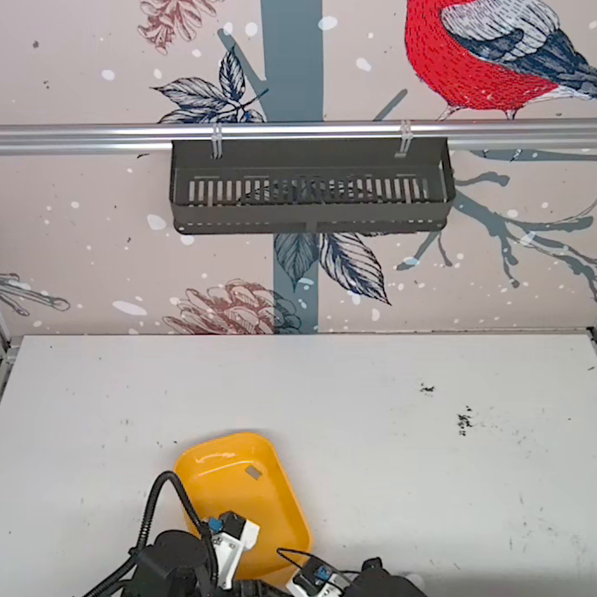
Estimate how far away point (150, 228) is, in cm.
109.9
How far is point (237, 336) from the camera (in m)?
1.265
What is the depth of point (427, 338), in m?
1.241
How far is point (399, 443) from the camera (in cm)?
108.5
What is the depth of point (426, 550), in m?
0.954
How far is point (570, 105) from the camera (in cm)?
93.6
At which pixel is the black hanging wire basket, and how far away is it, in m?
(308, 186), 1.058 m
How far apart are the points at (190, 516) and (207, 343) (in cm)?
55.1
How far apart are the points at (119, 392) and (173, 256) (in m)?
0.267
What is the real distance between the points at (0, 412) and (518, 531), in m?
0.896
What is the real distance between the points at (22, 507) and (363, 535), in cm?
53.9
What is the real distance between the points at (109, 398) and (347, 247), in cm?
50.7
